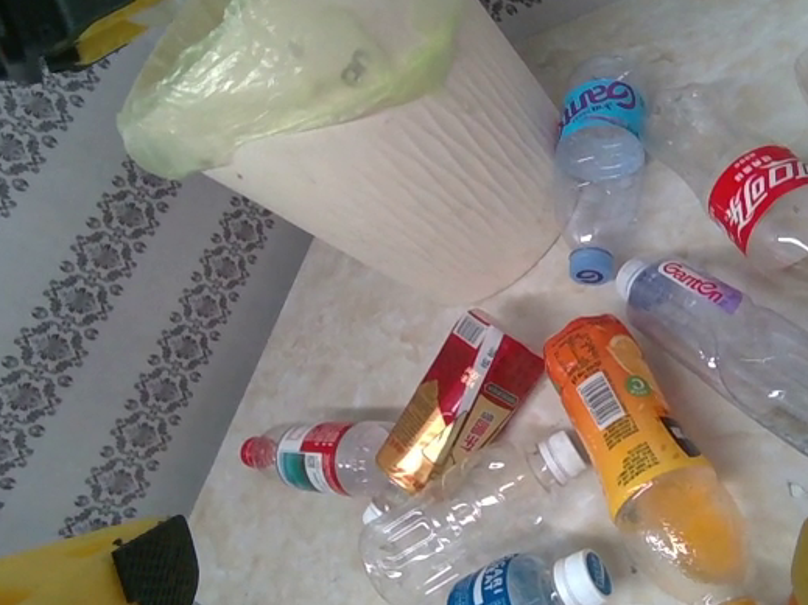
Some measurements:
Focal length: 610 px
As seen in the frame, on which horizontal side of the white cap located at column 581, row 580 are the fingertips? Left.
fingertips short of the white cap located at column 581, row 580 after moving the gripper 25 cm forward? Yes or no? No.
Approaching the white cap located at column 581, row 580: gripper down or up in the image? Down.
